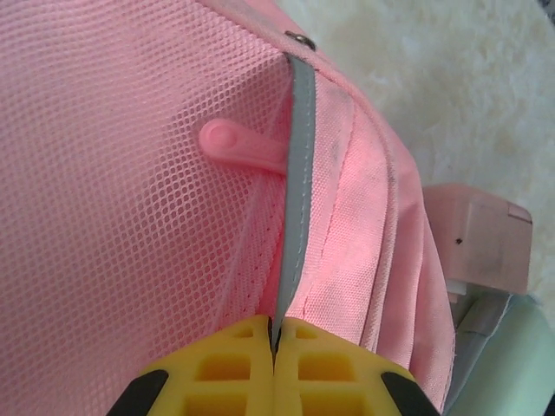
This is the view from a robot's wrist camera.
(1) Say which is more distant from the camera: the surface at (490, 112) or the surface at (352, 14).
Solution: I think the surface at (490, 112).
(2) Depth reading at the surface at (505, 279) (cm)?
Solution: Depth: 21.8 centimetres.
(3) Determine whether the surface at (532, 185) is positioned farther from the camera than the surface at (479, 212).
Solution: yes
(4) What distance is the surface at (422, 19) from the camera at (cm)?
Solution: The depth is 28.9 centimetres.
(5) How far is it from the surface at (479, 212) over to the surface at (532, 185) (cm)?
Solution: About 16.5 centimetres.
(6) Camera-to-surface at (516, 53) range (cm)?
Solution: Roughly 33.5 centimetres from the viewpoint.
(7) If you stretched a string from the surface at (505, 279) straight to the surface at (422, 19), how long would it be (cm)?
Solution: About 22.1 centimetres, straight-line.
